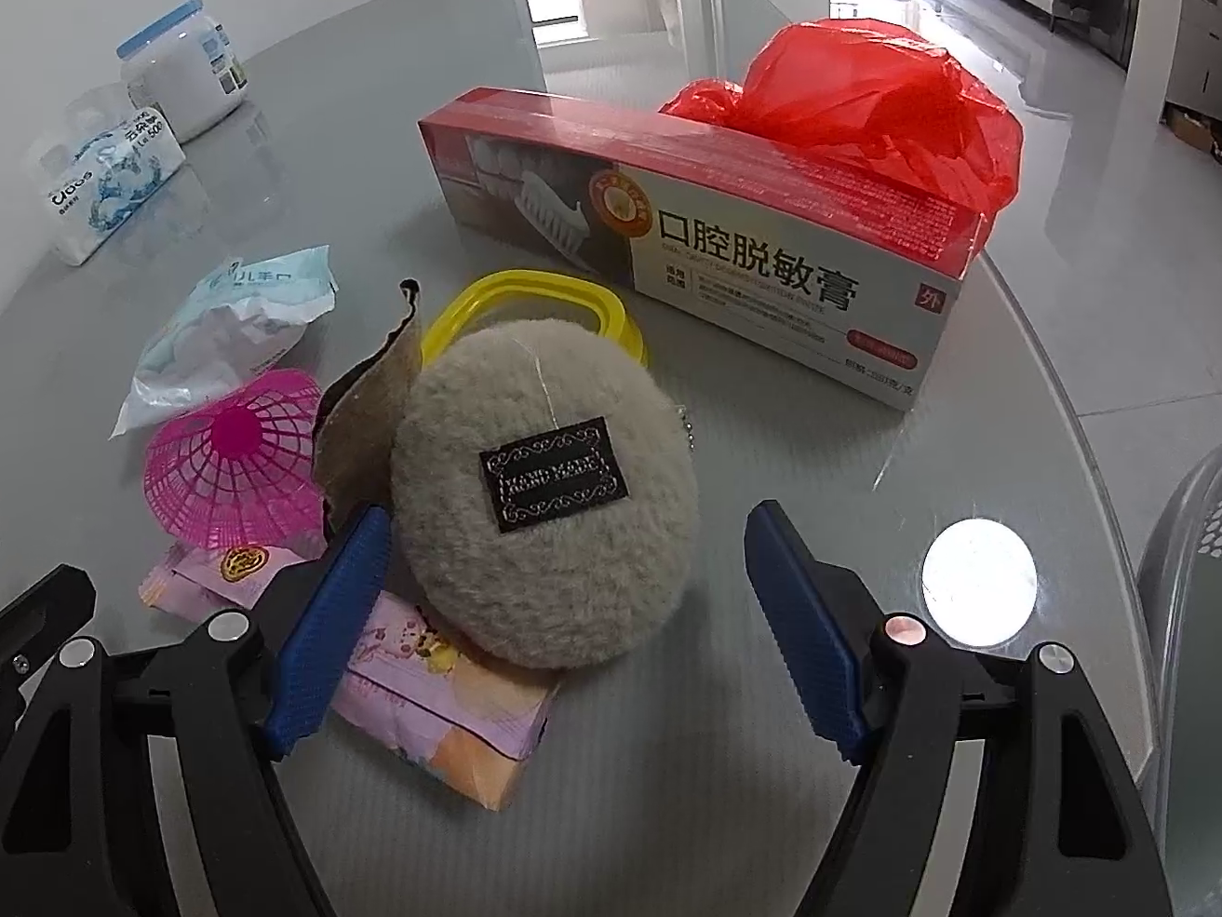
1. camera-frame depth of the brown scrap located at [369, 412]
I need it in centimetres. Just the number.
10.8
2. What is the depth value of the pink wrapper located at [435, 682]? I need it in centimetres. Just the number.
10.6
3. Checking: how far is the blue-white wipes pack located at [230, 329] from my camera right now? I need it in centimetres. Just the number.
19.1
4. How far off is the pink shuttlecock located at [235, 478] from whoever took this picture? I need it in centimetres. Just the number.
16.9
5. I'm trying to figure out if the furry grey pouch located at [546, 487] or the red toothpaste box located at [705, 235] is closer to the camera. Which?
furry grey pouch
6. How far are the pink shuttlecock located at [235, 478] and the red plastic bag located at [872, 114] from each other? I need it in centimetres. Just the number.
23.5
